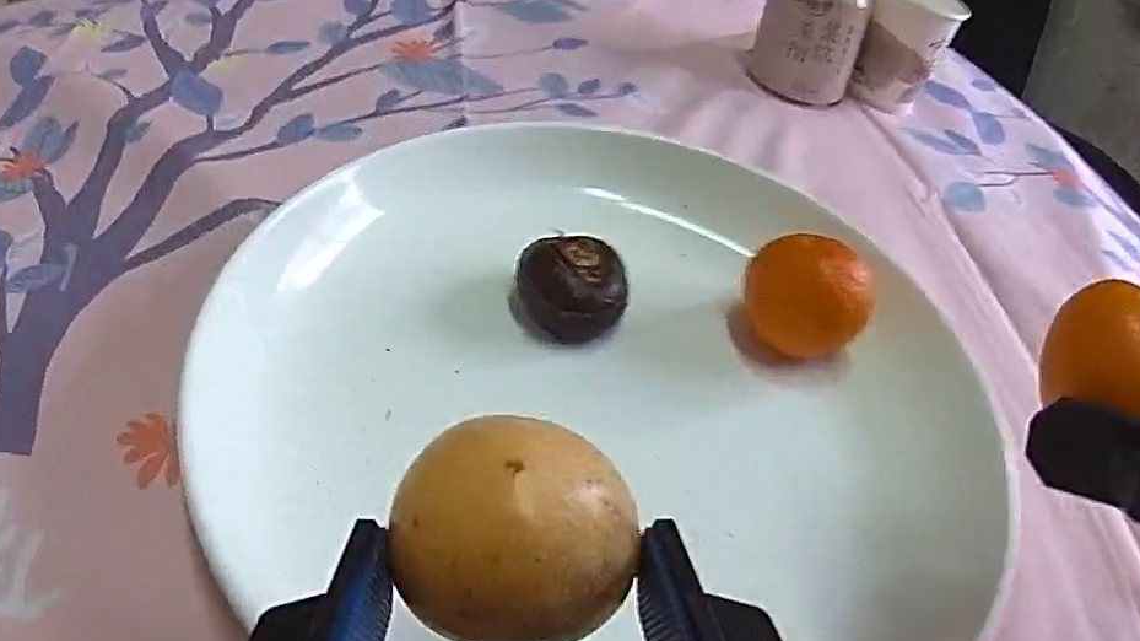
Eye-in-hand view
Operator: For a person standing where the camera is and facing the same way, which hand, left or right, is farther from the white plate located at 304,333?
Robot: right
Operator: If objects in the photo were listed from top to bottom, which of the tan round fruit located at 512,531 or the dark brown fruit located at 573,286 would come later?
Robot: the tan round fruit
